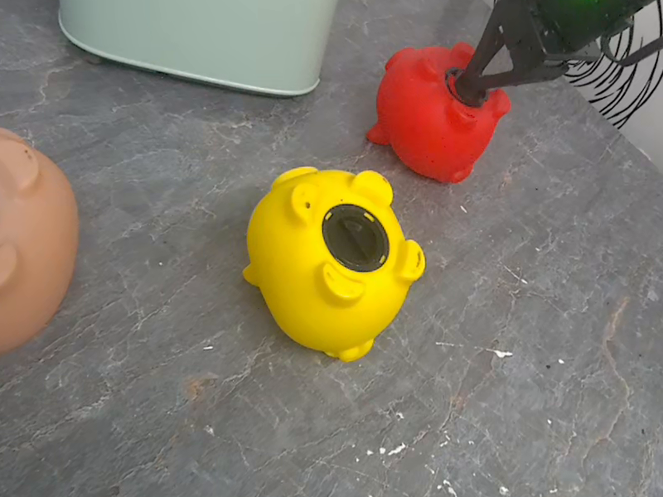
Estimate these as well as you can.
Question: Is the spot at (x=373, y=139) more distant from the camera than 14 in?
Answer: Yes.

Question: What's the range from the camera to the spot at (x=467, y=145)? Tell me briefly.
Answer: It's roughly 19.2 in from the lens.

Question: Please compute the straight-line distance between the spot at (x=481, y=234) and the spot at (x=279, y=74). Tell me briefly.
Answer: It's about 9.3 in.

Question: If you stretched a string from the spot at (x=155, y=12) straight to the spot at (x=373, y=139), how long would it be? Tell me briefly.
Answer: Just about 8.5 in.

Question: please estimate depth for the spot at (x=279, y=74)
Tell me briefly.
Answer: It's about 20.7 in away.

